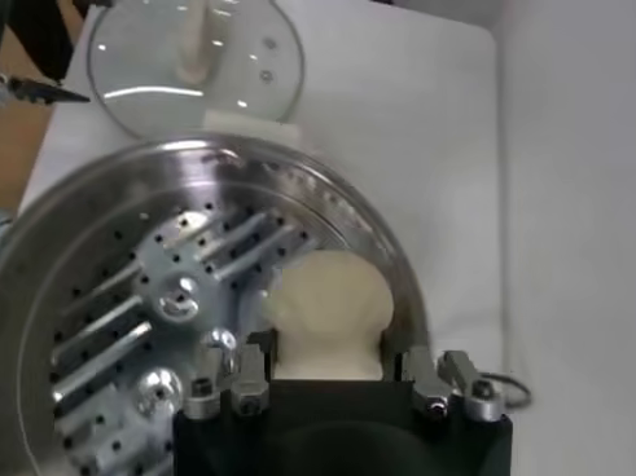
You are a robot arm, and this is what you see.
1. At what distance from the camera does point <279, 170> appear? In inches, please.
13.5
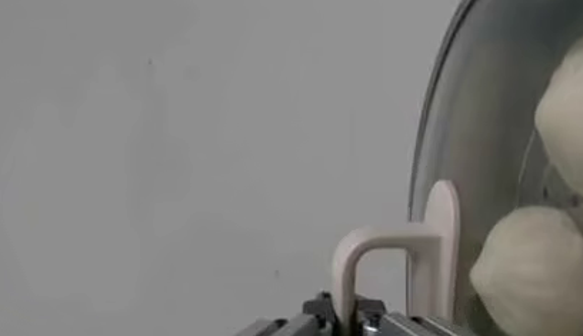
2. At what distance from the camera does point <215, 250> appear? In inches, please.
20.7
